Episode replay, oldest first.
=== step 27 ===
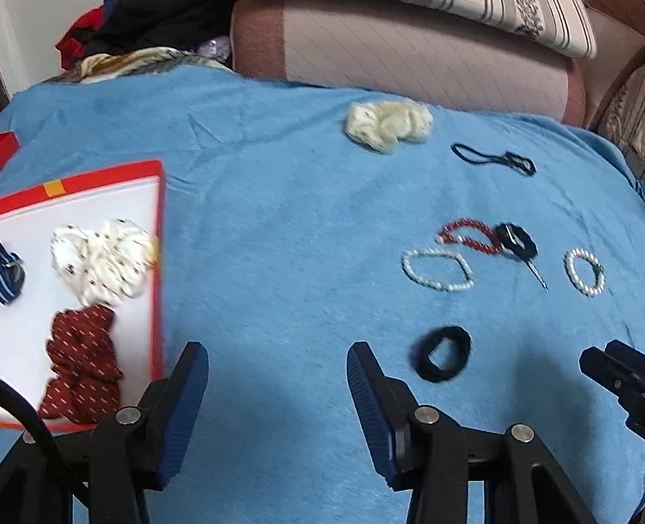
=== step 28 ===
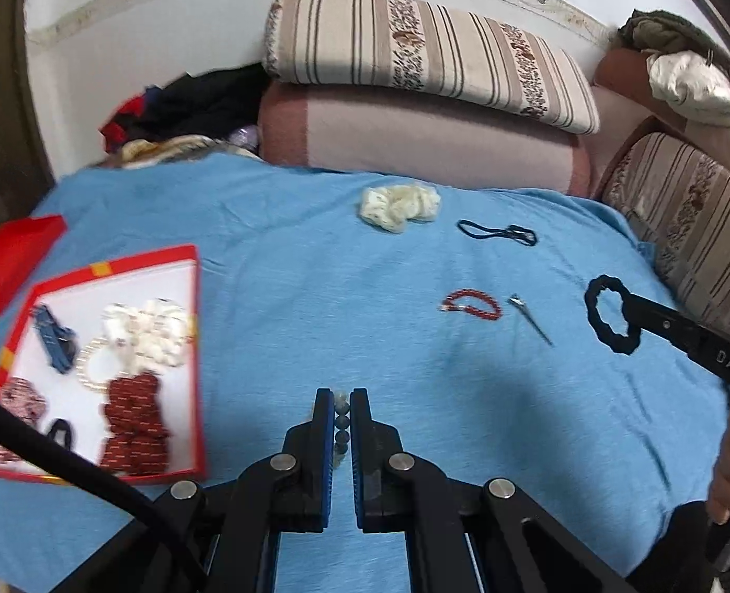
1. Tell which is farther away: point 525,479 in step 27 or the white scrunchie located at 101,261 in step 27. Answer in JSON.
{"estimate": "white scrunchie located at 101,261 in step 27"}
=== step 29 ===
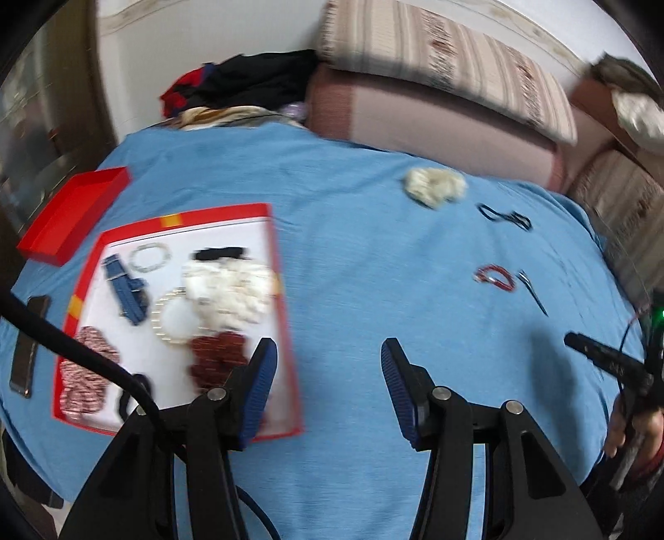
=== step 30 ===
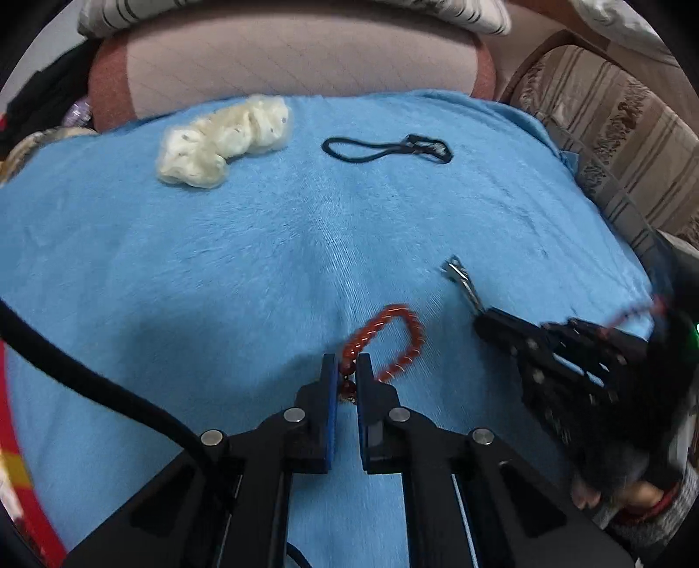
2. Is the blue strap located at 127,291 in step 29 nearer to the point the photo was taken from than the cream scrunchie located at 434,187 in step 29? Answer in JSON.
{"estimate": true}
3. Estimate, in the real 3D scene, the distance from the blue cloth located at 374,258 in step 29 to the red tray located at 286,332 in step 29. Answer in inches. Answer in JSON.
{"estimate_in": 5.6}
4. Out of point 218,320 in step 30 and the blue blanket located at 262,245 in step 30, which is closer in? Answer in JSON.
{"estimate": "point 218,320 in step 30"}
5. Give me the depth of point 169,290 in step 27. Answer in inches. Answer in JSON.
{"estimate_in": 9.6}
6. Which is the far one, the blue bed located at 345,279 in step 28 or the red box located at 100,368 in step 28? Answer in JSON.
{"estimate": "blue bed"}
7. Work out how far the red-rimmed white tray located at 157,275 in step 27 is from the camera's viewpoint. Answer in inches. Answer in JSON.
{"estimate_in": 9.1}
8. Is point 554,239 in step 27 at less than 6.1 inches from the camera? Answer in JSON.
{"estimate": false}
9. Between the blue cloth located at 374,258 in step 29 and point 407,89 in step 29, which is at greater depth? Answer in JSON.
{"estimate": "point 407,89 in step 29"}
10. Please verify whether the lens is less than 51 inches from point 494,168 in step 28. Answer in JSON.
{"estimate": true}
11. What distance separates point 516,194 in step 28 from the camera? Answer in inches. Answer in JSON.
{"estimate_in": 24.6}
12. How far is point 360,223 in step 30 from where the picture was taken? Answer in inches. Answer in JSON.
{"estimate_in": 7.3}
